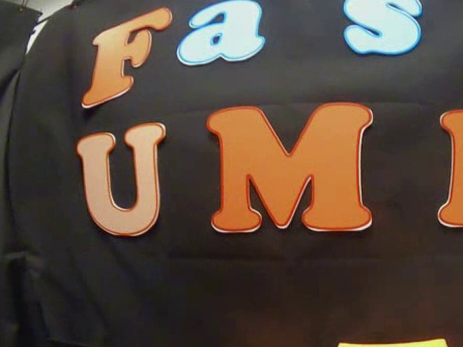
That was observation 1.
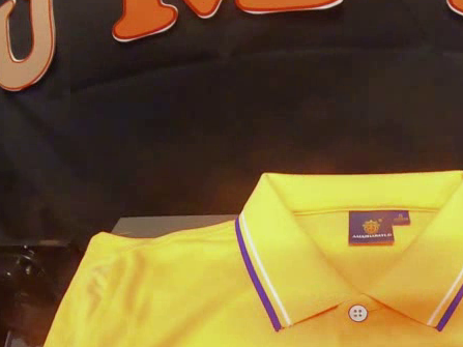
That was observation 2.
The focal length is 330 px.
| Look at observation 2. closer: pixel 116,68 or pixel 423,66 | pixel 423,66 |
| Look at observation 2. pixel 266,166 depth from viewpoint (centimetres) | 62.6 |
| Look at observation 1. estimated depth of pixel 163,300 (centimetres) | 84.6 |
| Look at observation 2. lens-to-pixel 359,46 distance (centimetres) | 45.0 |
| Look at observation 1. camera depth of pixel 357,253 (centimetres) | 67.5 |
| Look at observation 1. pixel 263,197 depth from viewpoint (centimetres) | 73.8 |
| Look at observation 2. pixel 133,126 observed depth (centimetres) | 64.2 |
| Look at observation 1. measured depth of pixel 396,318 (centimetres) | 63.8 |
